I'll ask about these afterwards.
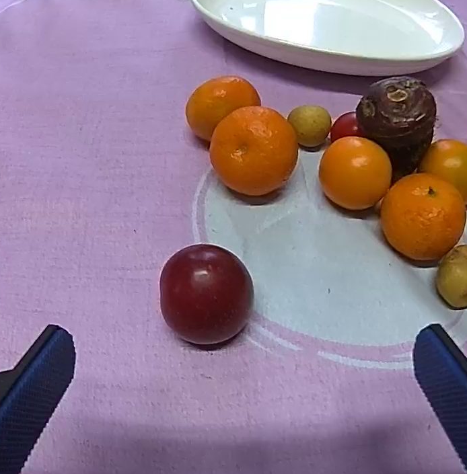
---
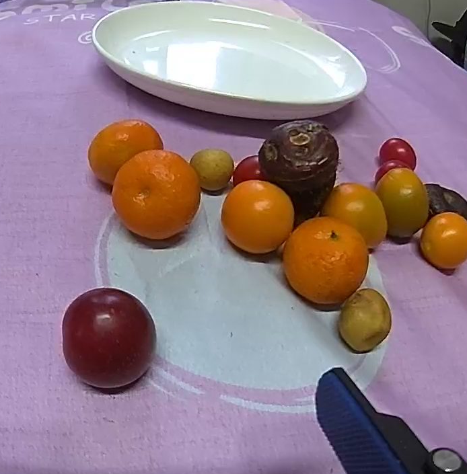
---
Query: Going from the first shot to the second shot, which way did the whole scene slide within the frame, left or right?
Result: left
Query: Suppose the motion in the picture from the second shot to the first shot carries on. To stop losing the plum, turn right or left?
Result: right
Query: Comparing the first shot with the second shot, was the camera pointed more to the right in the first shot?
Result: no
